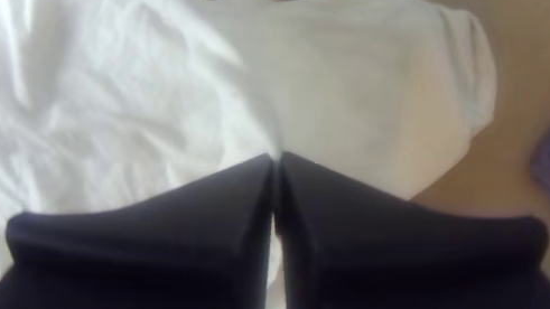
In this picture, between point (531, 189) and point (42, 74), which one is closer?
point (531, 189)

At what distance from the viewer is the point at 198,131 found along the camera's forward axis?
28.1cm

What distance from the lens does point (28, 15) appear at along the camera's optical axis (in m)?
0.311

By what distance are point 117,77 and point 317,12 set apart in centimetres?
16.9

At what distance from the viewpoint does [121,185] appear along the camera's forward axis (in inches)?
11.06

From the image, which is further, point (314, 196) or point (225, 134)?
point (225, 134)

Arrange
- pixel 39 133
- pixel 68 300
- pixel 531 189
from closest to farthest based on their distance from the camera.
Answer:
pixel 68 300, pixel 531 189, pixel 39 133

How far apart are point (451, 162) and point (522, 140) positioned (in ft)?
0.229

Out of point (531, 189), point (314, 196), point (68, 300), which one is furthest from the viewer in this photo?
point (531, 189)

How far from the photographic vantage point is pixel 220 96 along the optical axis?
27.4cm

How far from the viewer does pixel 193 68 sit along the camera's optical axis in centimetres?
28.3

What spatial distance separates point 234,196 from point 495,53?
28.4 cm

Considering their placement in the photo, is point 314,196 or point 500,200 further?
point 500,200

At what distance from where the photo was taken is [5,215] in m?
0.287

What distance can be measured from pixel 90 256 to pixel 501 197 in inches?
11.40

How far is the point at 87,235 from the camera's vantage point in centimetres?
4.3

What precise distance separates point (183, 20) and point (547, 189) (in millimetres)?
319

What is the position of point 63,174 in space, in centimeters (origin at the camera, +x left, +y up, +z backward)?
(17.5, -2.5, -28.8)

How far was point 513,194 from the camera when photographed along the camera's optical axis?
0.841ft

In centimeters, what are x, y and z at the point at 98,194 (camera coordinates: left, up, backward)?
(13.8, -3.7, -28.2)

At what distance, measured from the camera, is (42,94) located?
29.9 cm

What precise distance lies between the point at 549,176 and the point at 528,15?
142 mm

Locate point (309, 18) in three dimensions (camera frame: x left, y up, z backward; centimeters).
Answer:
(-2.4, 9.3, -25.3)
